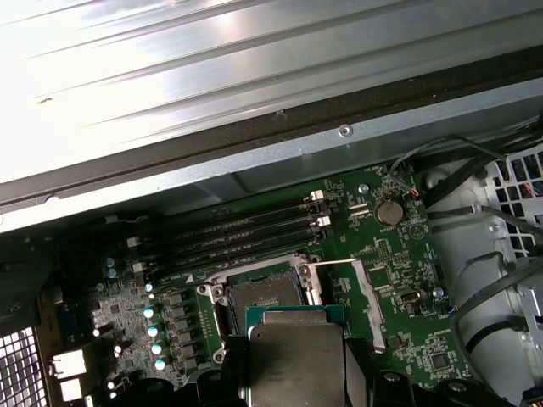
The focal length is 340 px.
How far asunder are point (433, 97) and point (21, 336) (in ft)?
0.93

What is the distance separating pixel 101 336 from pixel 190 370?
3.06 inches

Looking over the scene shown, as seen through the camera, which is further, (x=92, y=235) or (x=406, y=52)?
(x=406, y=52)

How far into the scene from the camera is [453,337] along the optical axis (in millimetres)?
260

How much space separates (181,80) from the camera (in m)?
0.30

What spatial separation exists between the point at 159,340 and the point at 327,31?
0.31 m

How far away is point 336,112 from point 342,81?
195mm

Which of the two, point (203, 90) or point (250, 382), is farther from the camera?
point (203, 90)

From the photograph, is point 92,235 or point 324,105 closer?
point 324,105

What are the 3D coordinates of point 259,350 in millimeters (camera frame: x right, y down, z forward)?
(-5, 60, 142)

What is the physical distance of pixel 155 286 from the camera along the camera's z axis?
0.27 m

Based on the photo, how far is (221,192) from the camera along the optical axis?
0.772 feet

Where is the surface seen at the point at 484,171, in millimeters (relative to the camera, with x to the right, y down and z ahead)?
(178, -31, 279)

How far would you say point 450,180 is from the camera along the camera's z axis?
0.28 m

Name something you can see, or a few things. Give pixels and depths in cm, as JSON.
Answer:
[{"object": "coin battery", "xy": [389, 210], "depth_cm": 26.6}, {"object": "cpu cover", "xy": [367, 298], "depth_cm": 26.6}]

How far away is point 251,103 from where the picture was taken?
302 mm

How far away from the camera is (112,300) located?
10.76 inches

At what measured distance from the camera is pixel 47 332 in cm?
24.7
